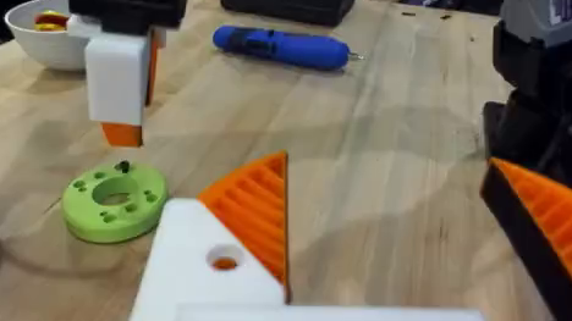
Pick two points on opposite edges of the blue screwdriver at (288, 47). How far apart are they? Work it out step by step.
Actual size: about 22.5 cm
Edge pixels: (214, 35), (360, 59)
Size in the image = sqrt((360 - 214)^2 + (59 - 35)^2) = 148 px
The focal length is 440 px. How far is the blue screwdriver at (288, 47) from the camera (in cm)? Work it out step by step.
Distance from the camera = focal length * actual size / size in the image = 440 * 22.5 / 148 = 66.9 cm
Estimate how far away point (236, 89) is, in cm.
58.9
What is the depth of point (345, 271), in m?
0.354
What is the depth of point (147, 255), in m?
0.357
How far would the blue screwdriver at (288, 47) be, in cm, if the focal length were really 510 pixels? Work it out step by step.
Distance from the camera = focal length * actual size / size in the image = 510 * 22.5 / 148 = 77.5 cm
